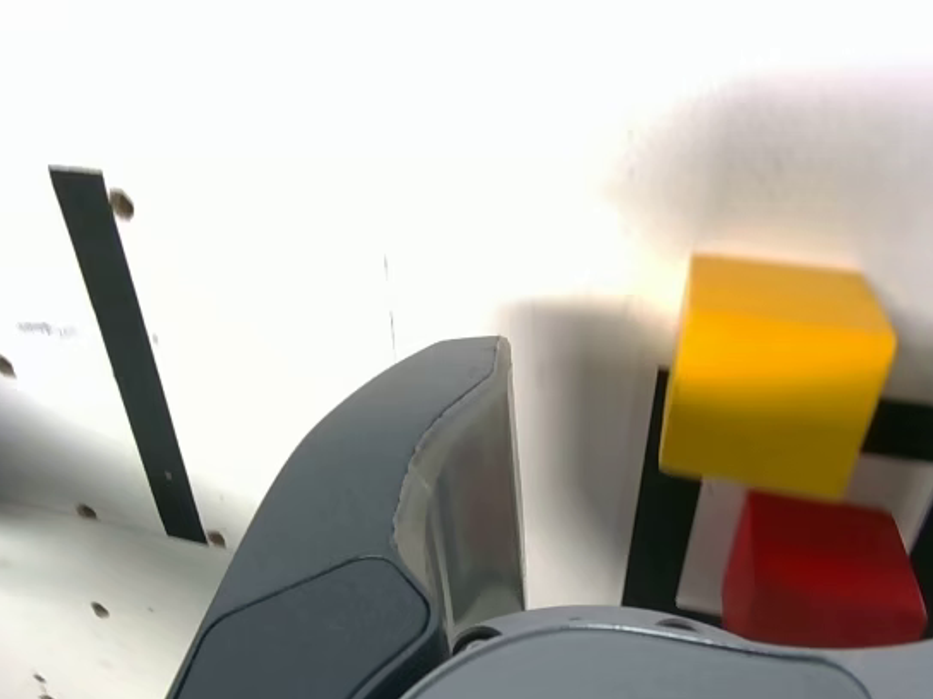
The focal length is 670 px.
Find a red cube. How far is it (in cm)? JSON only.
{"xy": [818, 576], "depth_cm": 16.7}
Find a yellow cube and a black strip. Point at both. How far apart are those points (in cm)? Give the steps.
Yellow cube: at (784, 353), depth ~ 13.5 cm
Black strip: at (83, 194), depth ~ 20.8 cm
Offset in the image plane ~ 19.7 cm
Depth offset = 20.8 - 13.5 = 7.3 cm
Distance = sqrt(offset in the image plane**2 + depth offset**2) = sqrt(19.7**2 + 7.3**2) = 21.0 cm
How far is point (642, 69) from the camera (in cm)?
15.2
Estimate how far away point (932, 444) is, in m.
0.18
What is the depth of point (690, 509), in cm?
20.8
